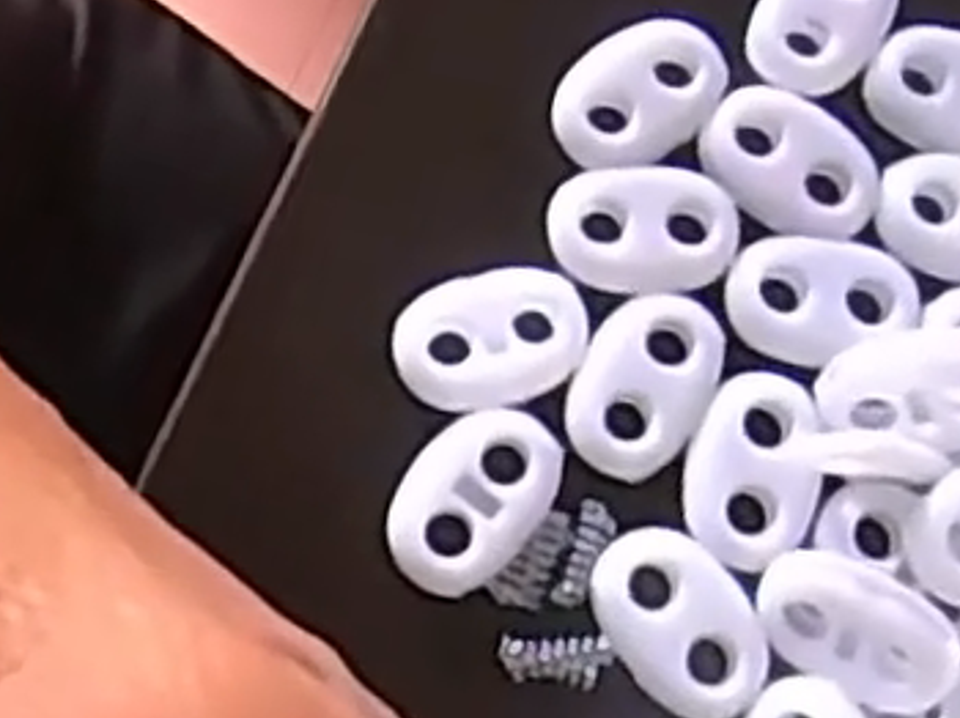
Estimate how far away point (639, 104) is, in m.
0.20
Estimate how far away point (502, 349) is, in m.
0.20
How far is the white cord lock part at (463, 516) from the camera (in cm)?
19.4
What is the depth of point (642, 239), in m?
0.20
